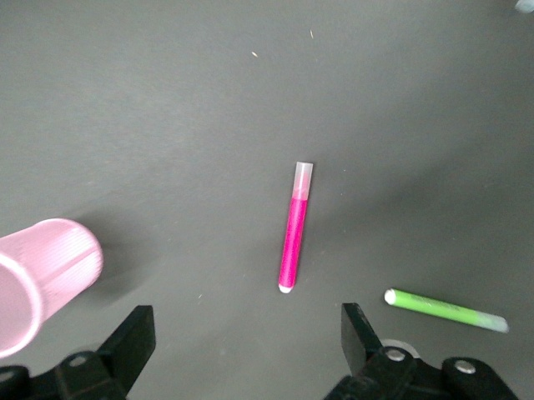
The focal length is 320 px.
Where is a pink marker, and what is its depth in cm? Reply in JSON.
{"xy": [303, 174], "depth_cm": 31.2}
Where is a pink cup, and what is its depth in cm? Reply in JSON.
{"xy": [51, 260], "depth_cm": 26.5}
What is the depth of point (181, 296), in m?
0.343
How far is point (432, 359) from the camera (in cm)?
36.0
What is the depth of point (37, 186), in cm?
31.9
